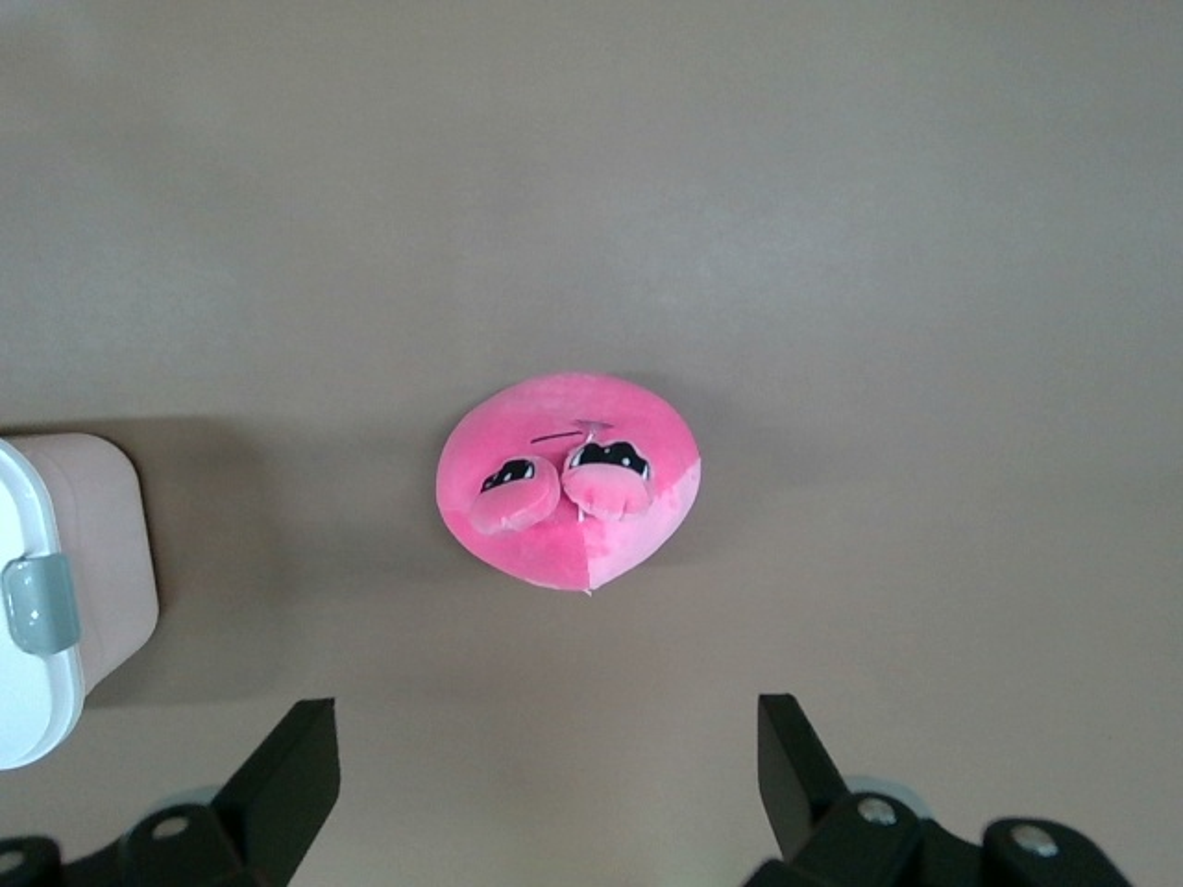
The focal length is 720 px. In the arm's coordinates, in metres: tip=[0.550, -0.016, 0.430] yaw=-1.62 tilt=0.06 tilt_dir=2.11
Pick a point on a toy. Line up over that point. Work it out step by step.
Toy: pixel (568, 475)
Going straight down, the gripper lands at: (594, 485)
Error right in the image: about -0.015 m
Error up in the image: about 0.004 m
Image right, in the arm's axes = (cos(yaw), sin(yaw)) = (cos(-1.62), sin(-1.62)) = (-0.049, -0.999)
Image up, in the arm's axes = (-sin(yaw), cos(yaw)) = (0.999, -0.049)
Move = error right * image right + error up * image up = -0.015 * (-0.049, -0.999) + 0.004 * (0.999, -0.049) = (0.005, 0.015) m
Goal = tip + move = (0.550, -0.016) + (0.005, 0.015) = (0.555, -0.001) m
Length of the move = sqrt(0.005^2 + 0.015^2) = 0.016 m
Lined up already (within 0.02 m)? 0.016 < 0.02, so yes
